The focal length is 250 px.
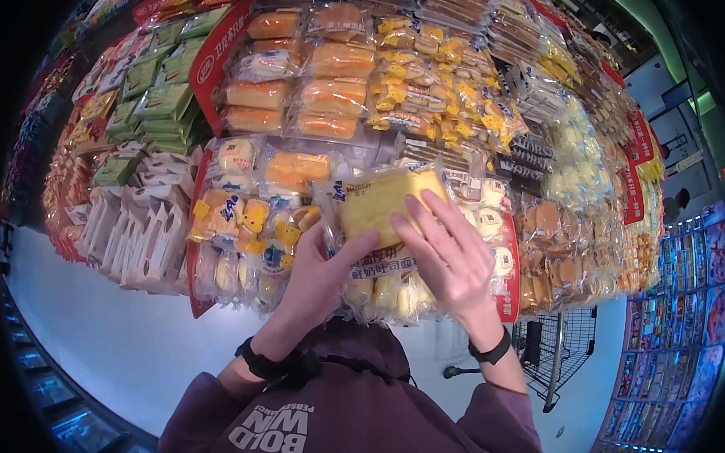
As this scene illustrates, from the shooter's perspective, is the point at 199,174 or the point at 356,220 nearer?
the point at 356,220

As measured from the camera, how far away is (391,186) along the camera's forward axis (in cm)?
23.8

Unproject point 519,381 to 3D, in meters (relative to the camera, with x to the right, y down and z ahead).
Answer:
(0.234, 0.233, 0.262)

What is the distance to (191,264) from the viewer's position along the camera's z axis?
31.2 centimetres

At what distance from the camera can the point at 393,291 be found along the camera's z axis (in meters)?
0.39

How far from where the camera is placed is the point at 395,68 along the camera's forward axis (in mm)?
303

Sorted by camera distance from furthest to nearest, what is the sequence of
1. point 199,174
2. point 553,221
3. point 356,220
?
point 553,221 → point 199,174 → point 356,220

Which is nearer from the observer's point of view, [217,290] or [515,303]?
[217,290]

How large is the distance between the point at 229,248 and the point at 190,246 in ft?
0.22

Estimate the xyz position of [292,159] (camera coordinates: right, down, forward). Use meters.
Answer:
(-0.103, -0.098, 0.345)

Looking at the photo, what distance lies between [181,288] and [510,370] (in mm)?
509

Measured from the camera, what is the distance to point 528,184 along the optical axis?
45.5cm

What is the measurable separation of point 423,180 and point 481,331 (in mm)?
195

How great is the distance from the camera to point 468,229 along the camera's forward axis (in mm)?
220

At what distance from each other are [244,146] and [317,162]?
0.384 feet

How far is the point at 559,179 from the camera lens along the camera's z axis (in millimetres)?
398

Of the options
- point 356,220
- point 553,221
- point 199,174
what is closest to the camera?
point 356,220

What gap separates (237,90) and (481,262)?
38.8cm

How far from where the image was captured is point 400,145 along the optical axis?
0.40 m

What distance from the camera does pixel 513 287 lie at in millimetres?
416

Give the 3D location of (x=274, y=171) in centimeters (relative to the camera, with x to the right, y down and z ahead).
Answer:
(-12.6, -7.8, 33.2)

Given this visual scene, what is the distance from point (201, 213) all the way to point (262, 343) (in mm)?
197
